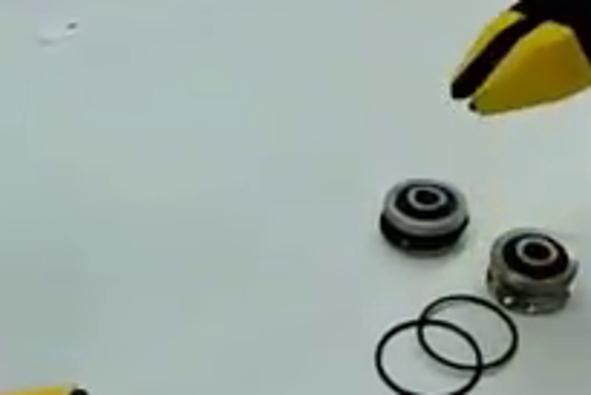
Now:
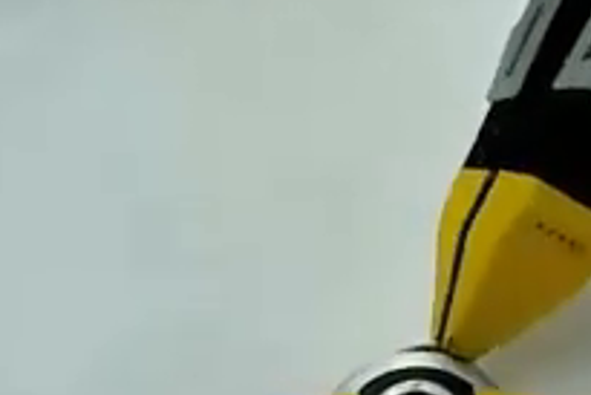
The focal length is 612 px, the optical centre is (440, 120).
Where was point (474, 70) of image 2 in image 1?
hidden
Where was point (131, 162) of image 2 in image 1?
[327, 76]
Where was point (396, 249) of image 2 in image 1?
[456, 149]
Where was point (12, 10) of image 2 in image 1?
out of view
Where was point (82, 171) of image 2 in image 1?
[296, 73]
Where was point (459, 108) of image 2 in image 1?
hidden
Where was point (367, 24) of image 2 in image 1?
hidden
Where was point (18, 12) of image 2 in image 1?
out of view
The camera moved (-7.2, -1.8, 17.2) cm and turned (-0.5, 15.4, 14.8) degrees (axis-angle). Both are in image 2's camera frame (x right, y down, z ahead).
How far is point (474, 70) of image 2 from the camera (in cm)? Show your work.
Same point in image 1: hidden, so can't triangulate
Depth by eye ~ 32.1 cm
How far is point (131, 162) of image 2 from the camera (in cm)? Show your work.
Same point in image 1: (327, 76)
Lens distortion: too large to triangulate
Depth by eye ~ 24.8 cm
